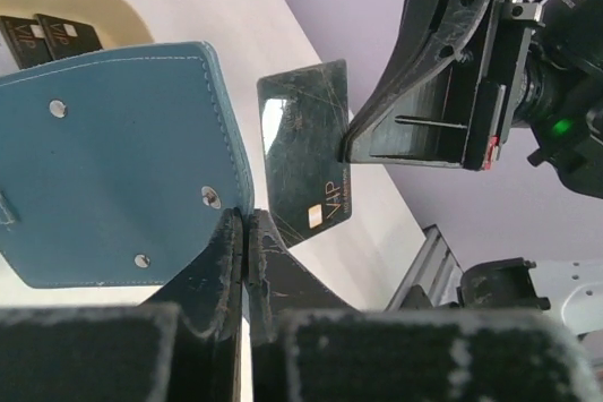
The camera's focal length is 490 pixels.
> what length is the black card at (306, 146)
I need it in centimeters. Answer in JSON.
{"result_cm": 8.3}
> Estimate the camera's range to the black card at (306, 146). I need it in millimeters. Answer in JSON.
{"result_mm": 231}
